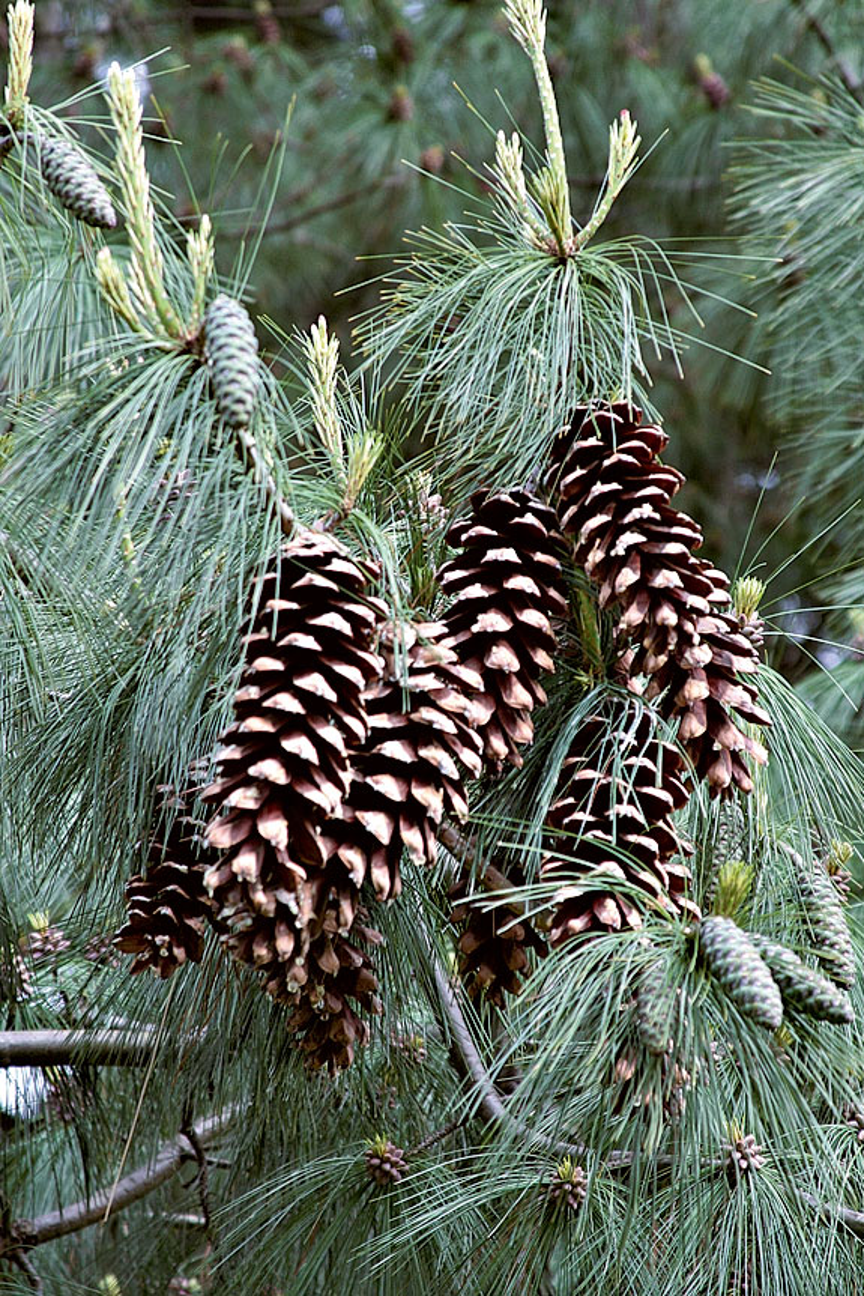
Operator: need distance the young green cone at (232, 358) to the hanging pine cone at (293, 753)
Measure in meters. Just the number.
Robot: 0.158
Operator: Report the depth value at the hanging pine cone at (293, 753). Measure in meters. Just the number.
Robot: 0.827
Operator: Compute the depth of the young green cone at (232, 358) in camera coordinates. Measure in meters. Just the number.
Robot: 0.839
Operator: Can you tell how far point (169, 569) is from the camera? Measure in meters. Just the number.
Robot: 0.908
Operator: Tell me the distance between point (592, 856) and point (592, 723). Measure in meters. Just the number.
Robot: 0.068
